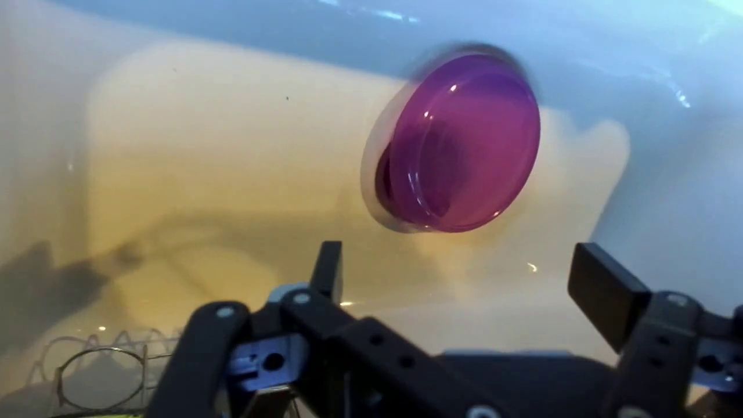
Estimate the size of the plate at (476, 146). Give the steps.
Physical span ≈ 17.7 cm
Edges: (427, 229), (501, 61)
Span in the image = √((501 - 427)² + (229 - 61)²) = 184 px
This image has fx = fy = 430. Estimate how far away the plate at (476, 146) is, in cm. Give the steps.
Depth = focal length · physical span / span in the image = 430 · 17.7 / 184 = 41.4 cm
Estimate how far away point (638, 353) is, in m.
0.087
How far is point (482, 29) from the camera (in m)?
0.393
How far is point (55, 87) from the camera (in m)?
0.285
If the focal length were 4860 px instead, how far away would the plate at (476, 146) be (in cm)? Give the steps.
Depth = focal length · physical span / span in the image = 4860 · 17.7 / 184 = 467.5 cm
